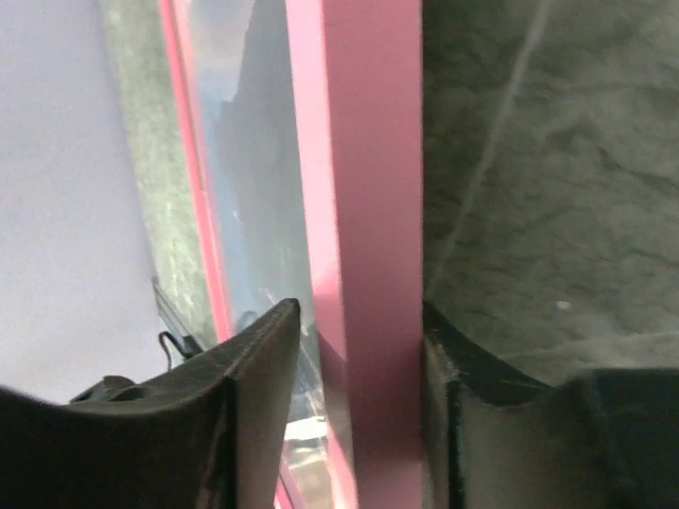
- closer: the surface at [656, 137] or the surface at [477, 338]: The surface at [656, 137].
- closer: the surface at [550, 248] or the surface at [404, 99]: The surface at [404, 99].
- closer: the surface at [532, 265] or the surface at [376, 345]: The surface at [376, 345].
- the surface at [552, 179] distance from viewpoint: 5.3 inches.
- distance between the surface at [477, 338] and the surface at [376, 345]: 3.4 inches.
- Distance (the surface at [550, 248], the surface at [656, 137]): 1.7 inches.
